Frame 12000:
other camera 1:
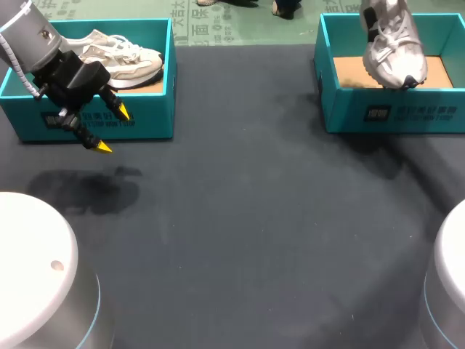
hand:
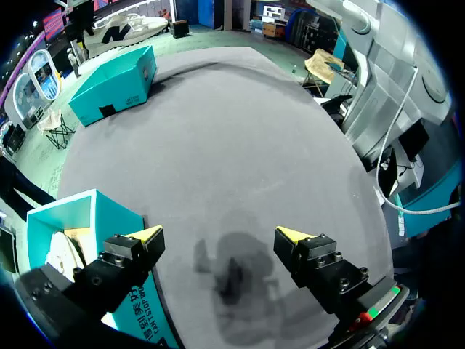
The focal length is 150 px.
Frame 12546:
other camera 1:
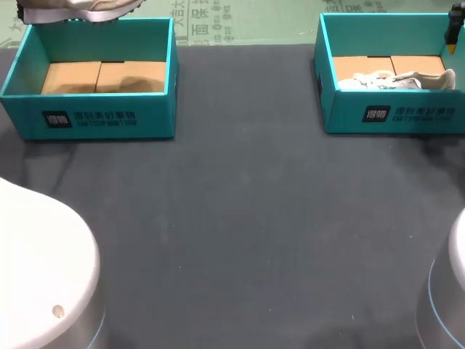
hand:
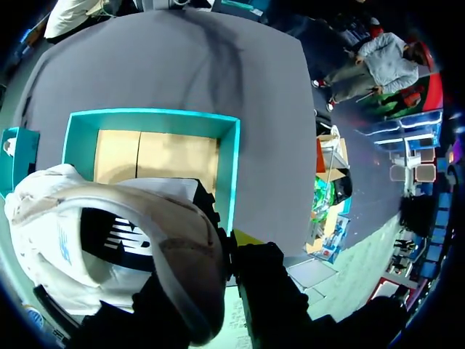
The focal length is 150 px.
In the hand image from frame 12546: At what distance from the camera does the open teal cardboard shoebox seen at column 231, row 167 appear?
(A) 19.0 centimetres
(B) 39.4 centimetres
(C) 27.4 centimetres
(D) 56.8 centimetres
C
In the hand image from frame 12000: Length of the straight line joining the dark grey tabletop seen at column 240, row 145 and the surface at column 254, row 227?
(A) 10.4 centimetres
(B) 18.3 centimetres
B
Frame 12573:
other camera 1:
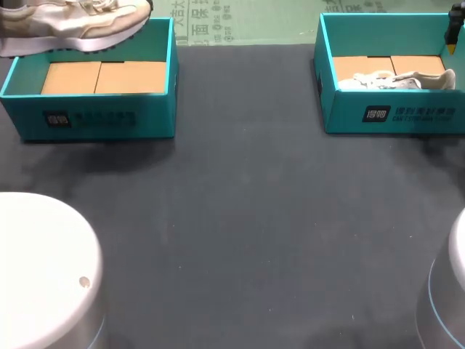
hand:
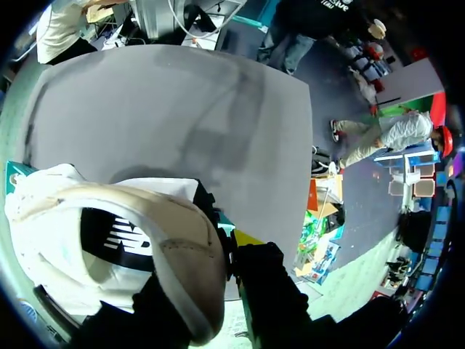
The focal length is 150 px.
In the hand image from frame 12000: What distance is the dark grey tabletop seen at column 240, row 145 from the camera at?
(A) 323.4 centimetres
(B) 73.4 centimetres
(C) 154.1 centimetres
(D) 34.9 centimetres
D
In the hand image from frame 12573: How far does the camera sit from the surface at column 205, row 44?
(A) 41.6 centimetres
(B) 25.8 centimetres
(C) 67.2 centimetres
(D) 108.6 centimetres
C
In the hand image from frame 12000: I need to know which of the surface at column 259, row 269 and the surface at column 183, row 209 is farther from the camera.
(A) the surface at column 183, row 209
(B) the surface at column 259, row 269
A
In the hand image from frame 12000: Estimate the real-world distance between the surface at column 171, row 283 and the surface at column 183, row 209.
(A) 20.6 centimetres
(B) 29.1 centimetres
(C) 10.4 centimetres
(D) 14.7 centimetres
D
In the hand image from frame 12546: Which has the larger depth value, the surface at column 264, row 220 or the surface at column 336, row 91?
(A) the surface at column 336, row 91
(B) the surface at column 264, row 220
A
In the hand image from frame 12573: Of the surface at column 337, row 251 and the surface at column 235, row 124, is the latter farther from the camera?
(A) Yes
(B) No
B
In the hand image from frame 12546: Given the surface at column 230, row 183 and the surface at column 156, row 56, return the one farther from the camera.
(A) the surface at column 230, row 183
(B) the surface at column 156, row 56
B
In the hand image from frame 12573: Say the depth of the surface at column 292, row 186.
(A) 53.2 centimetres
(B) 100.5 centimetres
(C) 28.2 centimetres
A
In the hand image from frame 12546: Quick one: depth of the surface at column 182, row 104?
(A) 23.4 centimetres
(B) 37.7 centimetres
B
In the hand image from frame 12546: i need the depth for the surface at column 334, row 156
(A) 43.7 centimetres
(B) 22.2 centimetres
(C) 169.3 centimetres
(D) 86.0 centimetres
D
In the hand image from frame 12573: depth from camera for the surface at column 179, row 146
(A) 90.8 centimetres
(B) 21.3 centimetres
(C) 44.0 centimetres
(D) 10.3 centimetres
C
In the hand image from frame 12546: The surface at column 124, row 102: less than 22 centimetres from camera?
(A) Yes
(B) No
B
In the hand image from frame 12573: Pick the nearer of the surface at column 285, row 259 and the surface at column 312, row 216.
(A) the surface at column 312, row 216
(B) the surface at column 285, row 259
B
